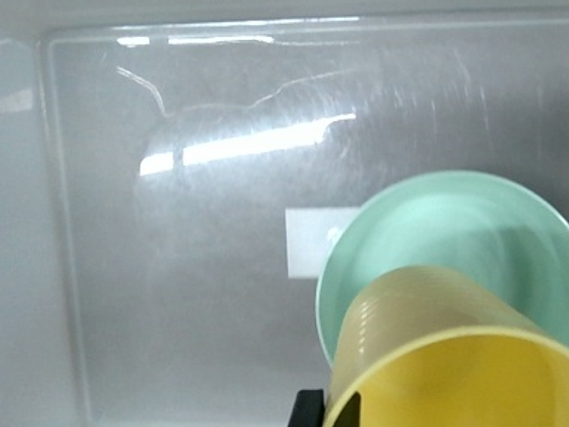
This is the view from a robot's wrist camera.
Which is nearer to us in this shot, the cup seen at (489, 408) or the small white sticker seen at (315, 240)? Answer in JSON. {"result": "cup"}
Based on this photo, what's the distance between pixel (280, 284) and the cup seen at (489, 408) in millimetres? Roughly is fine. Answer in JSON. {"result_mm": 132}
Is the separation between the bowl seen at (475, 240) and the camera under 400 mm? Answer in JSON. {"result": true}
